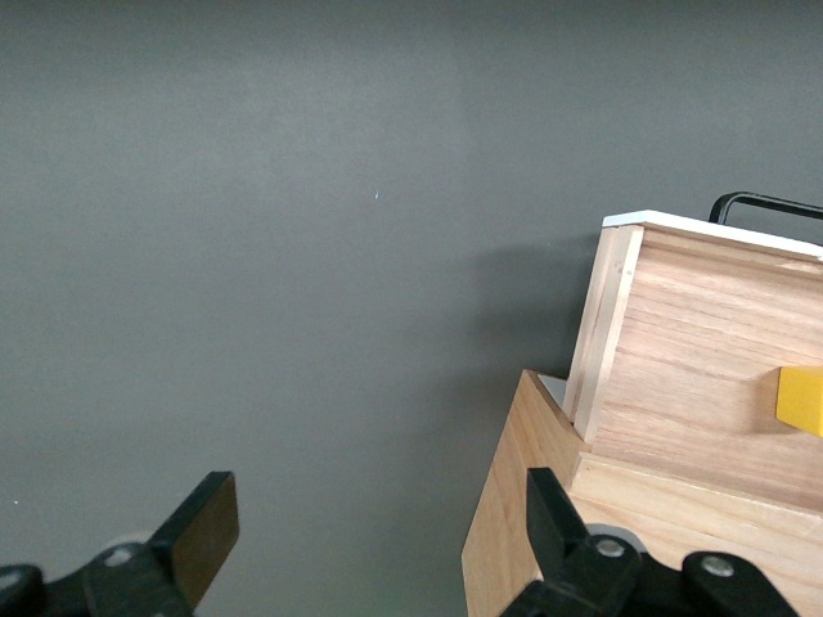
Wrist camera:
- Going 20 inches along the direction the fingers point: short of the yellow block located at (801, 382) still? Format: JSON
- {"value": false}
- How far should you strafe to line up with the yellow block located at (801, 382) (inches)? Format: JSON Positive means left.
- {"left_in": -13}
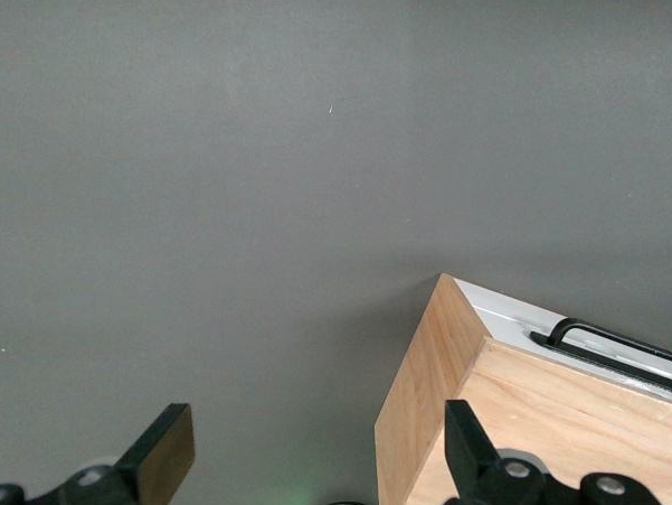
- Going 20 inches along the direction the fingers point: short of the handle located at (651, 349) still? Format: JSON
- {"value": false}
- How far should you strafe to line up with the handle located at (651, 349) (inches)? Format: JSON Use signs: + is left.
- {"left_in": -12}
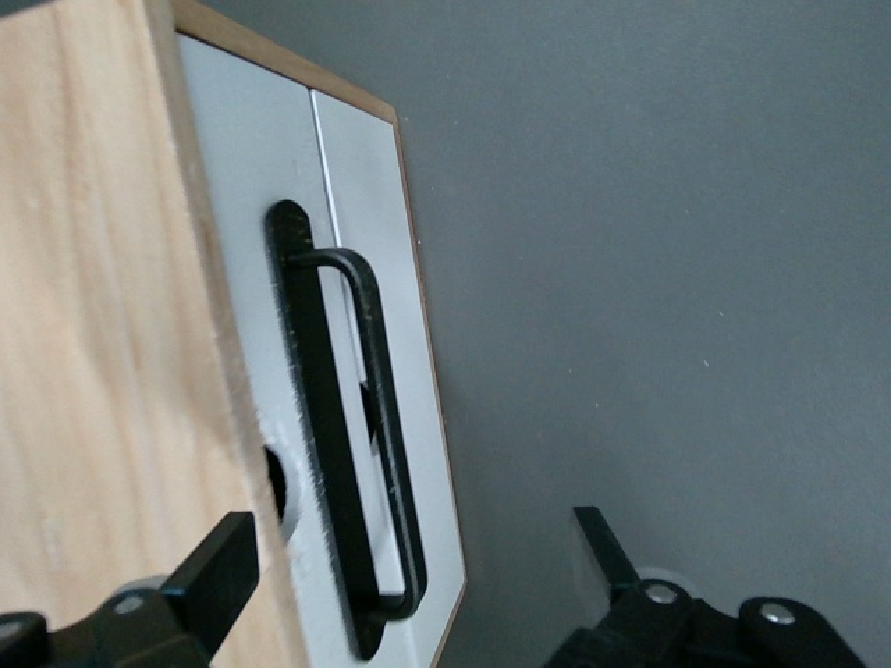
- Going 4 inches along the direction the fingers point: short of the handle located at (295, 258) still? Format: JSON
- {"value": false}
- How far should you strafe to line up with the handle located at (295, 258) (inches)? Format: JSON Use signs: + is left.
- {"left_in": 2}
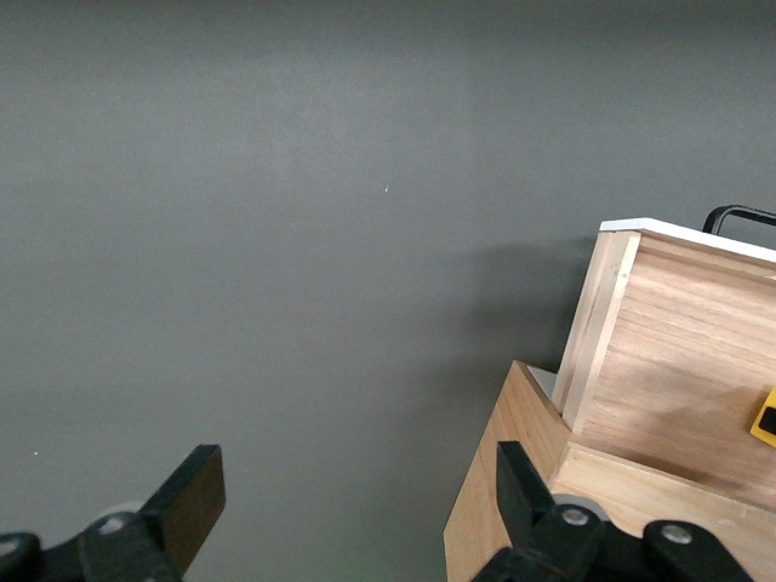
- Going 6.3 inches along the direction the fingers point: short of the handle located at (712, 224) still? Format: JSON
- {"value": true}
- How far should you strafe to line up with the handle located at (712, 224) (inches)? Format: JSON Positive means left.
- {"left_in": -11}
